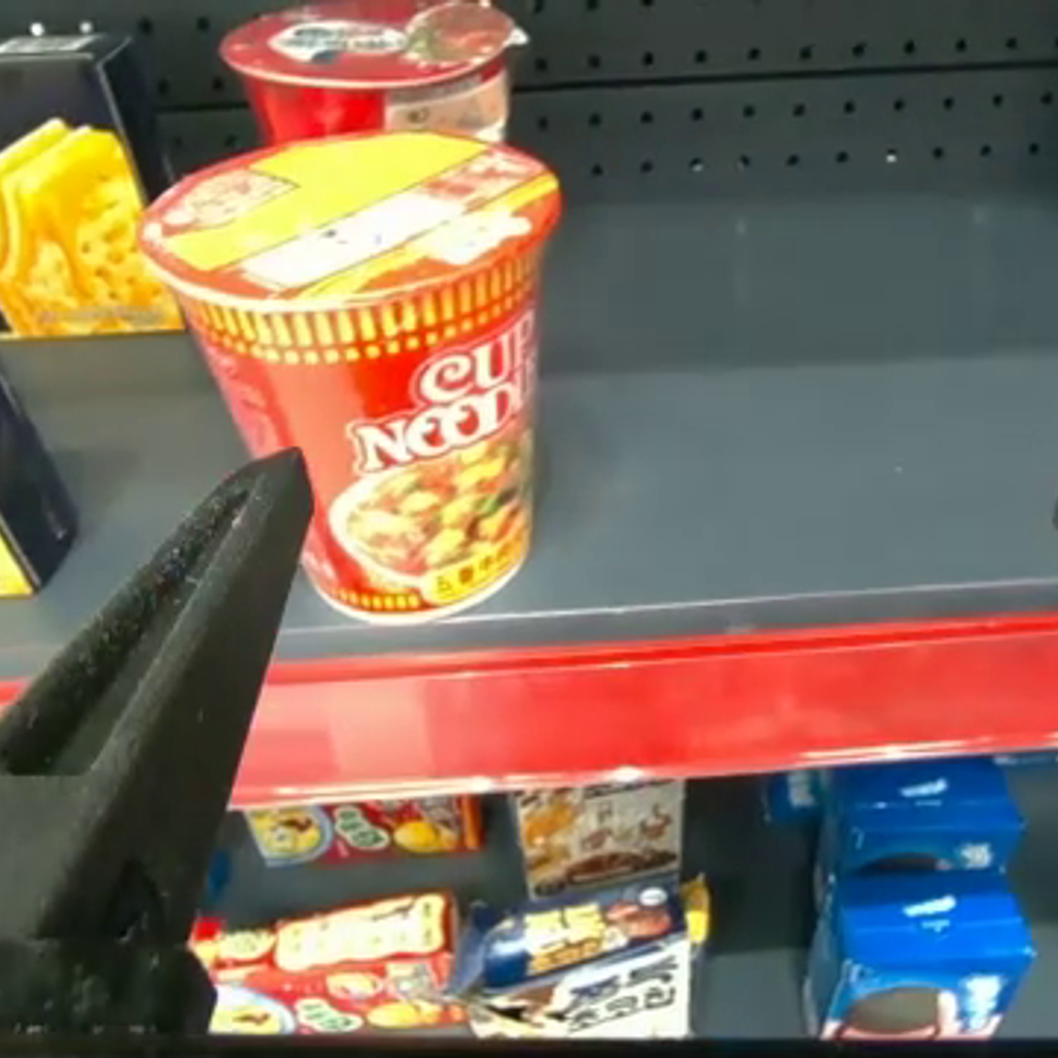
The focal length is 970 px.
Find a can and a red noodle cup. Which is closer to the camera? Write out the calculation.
Can: pixel (345, 251), depth ≈ 21.4 cm
Red noodle cup: pixel (351, 63), depth ≈ 31.5 cm
Compare the depths: 21.4 < 31.5
Answer: can
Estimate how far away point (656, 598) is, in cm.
27.4
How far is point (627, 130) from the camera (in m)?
0.460
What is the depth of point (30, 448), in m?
0.282
